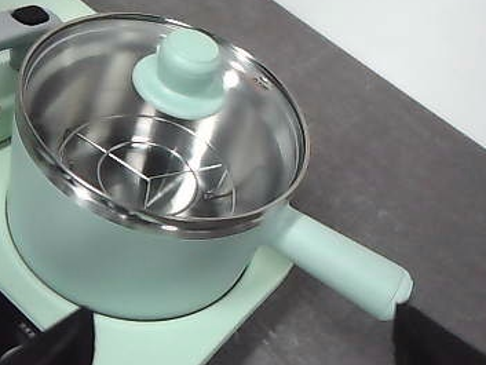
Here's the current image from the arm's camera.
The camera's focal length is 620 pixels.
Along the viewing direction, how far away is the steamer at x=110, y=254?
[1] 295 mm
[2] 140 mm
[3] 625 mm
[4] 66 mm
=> [1]
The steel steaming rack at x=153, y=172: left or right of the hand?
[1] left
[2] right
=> [1]
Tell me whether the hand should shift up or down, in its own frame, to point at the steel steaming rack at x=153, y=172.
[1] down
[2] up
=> [1]
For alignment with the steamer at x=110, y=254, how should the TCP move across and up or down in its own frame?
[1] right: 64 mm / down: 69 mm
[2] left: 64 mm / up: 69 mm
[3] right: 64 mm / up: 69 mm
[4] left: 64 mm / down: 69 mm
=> [4]
